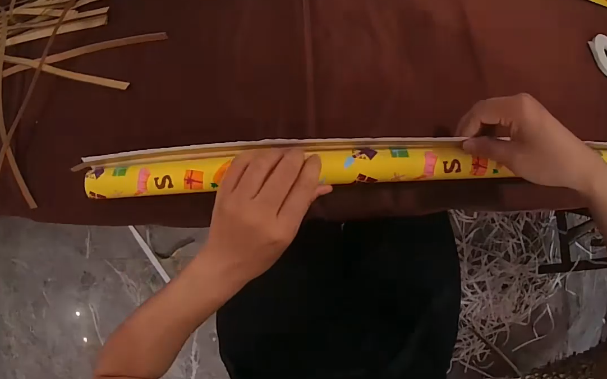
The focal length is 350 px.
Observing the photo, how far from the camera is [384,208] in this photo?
32.6cm

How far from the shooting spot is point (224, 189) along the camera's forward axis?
0.267 m

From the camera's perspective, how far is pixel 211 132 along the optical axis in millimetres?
318

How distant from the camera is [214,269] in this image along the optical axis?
10.90 inches

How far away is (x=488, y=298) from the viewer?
1.022m

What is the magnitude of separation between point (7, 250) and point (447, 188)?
1.688 m

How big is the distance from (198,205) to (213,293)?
85 mm

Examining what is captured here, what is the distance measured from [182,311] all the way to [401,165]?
236 millimetres

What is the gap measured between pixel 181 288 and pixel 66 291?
3.916ft

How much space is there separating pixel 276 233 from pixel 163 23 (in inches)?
10.31

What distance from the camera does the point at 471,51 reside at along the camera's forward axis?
12.86 inches

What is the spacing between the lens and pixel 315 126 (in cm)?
32.2

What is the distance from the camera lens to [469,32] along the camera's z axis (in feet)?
1.077

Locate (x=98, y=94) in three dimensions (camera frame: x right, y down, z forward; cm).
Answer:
(-22.2, -10.8, 32.1)

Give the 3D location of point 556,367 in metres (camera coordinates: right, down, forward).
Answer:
(0.667, 0.439, 0.619)

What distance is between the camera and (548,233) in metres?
1.061

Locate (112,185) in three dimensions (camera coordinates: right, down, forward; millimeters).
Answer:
(-184, -5, 297)

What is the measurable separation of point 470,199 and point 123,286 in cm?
119.5
